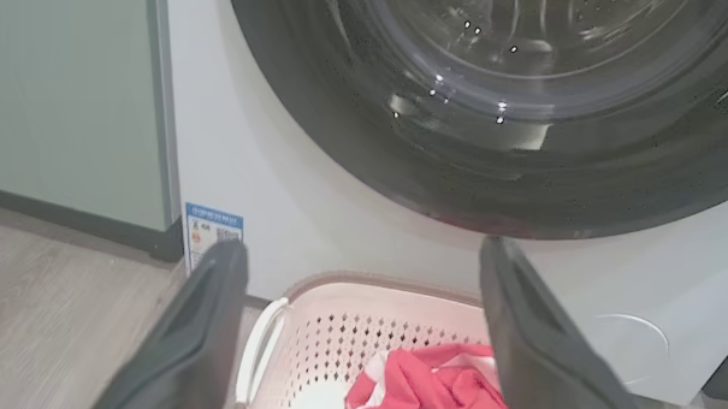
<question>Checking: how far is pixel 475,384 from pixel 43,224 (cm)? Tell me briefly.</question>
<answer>Roughly 63.8 centimetres.</answer>
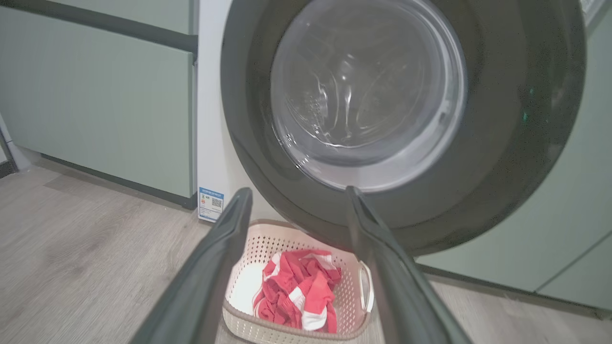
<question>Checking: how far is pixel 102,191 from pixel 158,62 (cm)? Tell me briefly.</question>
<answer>Roughly 51.3 centimetres.</answer>
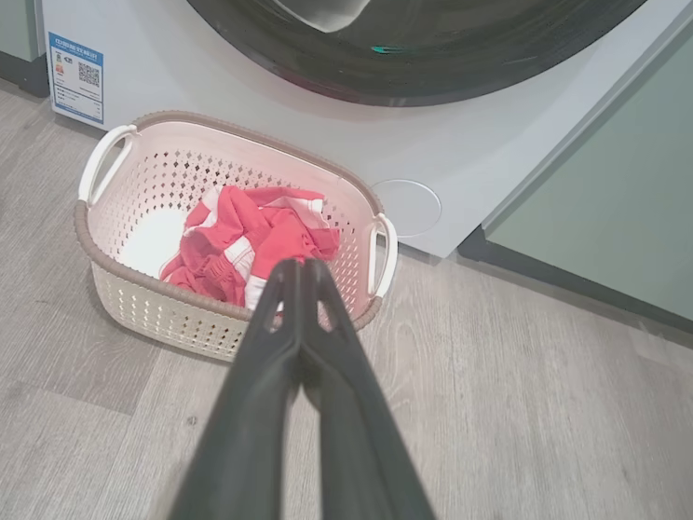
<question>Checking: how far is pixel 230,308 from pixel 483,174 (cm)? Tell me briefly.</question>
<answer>Roughly 37.8 centimetres.</answer>
